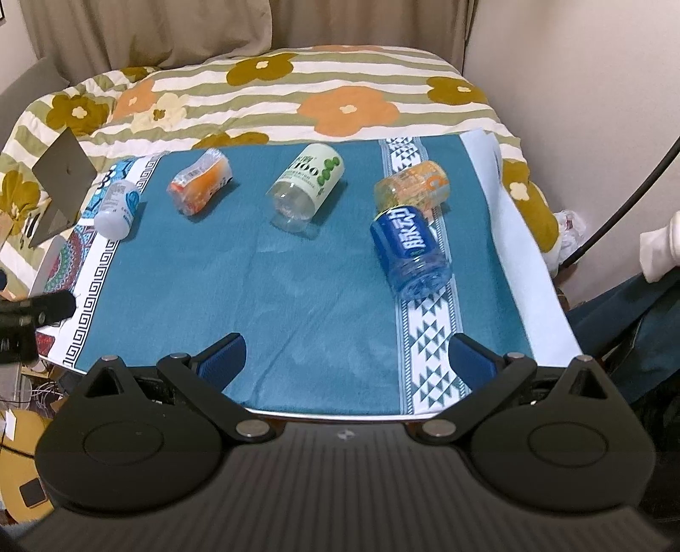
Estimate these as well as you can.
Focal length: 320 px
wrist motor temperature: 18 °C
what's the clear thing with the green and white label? a clear plastic bottle or cup
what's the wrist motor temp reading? The wrist motor is at 18 °C.
From where the camera sits, does the spot at pixel [392, 93] lie nearer than the white cup at [115, 207]? (yes/no) no
Find the distance between the orange cup at [199, 182] and the camera. 36.8cm
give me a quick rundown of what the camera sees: A two-fingered gripper is over a blue cloth with several labelled plastic containers lying on it, with a flower-patterned bed behind.
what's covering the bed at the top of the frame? a striped floral quilt
